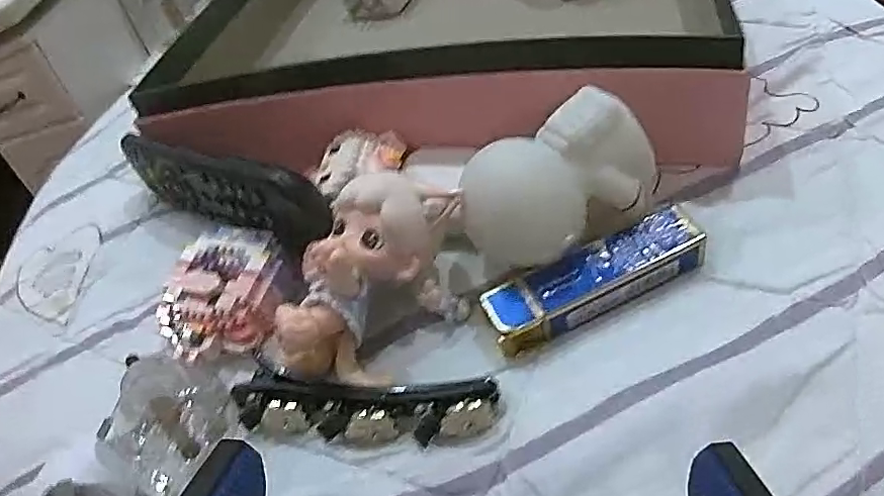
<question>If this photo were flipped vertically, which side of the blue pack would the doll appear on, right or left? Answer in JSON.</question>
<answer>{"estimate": "left"}</answer>
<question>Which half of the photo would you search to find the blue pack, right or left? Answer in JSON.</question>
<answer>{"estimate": "right"}</answer>
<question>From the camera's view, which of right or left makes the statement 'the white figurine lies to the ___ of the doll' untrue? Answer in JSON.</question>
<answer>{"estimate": "left"}</answer>
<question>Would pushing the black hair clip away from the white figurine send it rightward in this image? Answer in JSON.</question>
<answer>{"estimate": "no"}</answer>
